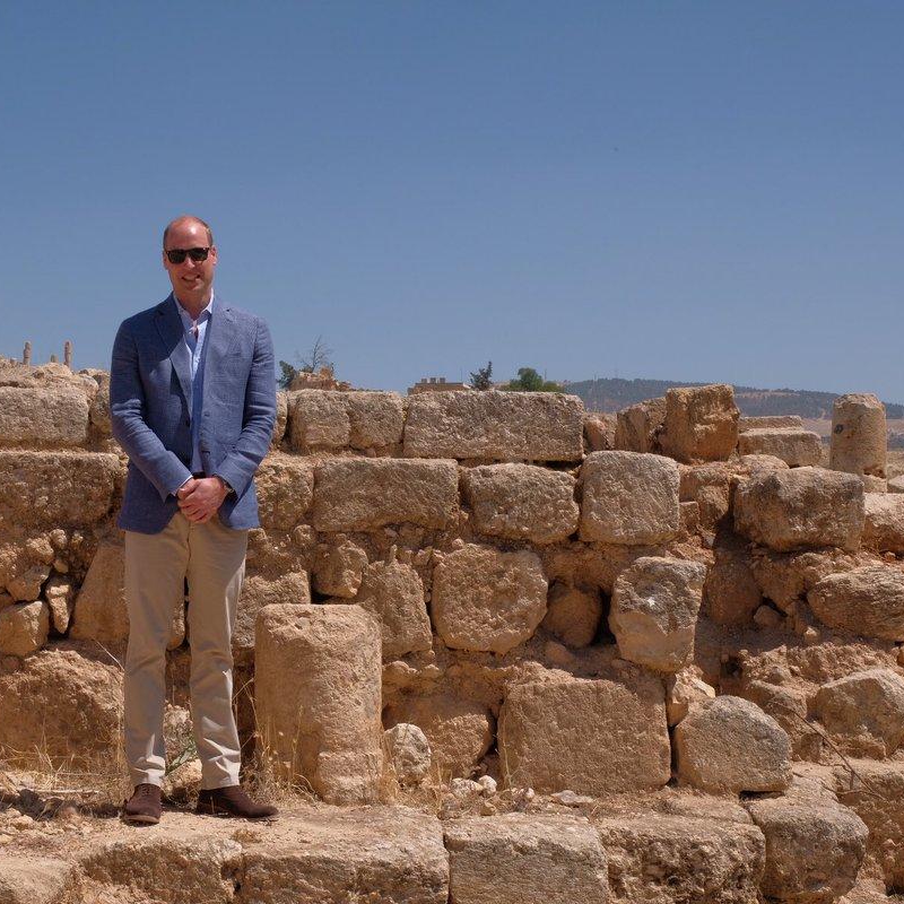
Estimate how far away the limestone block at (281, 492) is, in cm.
559.8
